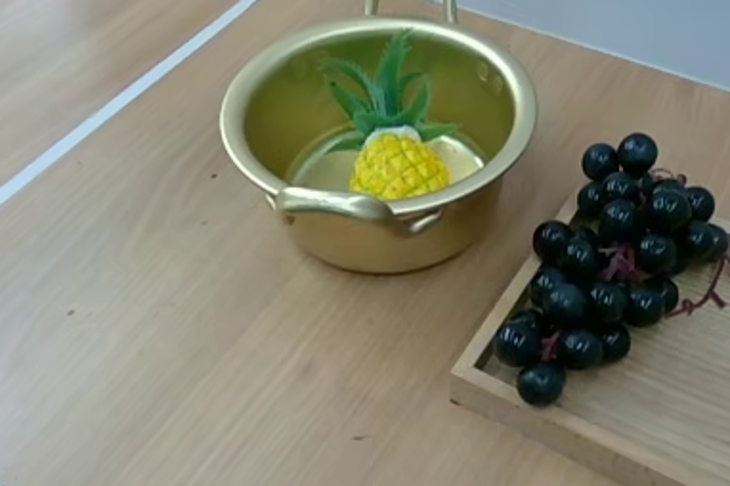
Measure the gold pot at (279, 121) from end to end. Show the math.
Actual size: about 15.6 cm
Edges: (310, 29), (474, 238)
Size in pixels = sqrt((474 - 310)^2 + (238 - 29)^2) = 266 px
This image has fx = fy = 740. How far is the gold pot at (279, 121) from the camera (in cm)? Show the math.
Depth = focal length * actual size / size in pixels = 740 * 15.6 / 266 = 43.4 cm
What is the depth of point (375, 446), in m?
0.351
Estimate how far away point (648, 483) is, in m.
0.330
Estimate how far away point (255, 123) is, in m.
0.403
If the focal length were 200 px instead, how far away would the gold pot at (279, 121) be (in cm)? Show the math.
Depth = focal length * actual size / size in pixels = 200 * 15.6 / 266 = 11.7 cm
